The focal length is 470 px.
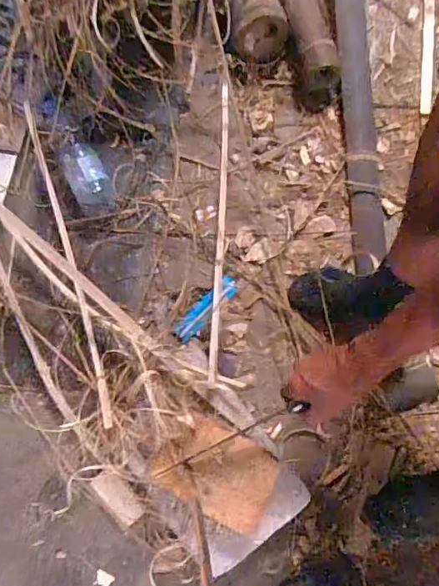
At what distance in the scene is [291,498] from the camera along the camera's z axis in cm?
70.9

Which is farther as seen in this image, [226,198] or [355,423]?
[226,198]

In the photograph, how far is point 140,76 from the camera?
0.867 m

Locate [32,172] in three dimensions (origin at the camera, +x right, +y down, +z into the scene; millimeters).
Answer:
(-332, -213, 840)

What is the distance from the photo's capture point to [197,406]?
722 millimetres

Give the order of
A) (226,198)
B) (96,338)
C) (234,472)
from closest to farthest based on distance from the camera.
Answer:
(234,472)
(96,338)
(226,198)

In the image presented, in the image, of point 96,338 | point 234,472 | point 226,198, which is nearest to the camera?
point 234,472

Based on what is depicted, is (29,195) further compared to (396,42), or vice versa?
(396,42)

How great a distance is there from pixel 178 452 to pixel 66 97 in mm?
644

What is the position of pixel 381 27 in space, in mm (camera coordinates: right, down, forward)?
(312, -510, 941)

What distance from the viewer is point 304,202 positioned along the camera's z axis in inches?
34.64

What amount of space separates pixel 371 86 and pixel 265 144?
0.762 feet

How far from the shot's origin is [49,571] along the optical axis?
0.747 meters

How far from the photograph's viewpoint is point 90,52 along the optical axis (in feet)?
2.715

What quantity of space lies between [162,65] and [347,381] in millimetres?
651

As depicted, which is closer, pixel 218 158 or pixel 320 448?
pixel 320 448

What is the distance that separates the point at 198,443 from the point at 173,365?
0.124m

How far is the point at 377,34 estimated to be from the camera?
3.083 feet

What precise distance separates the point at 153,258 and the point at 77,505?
43.6 centimetres

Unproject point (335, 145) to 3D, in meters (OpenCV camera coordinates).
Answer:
(0.215, -0.274, 0.901)

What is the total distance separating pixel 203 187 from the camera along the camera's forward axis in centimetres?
88.8

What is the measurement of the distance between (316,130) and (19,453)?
2.586 ft

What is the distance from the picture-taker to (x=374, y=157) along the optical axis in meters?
0.899
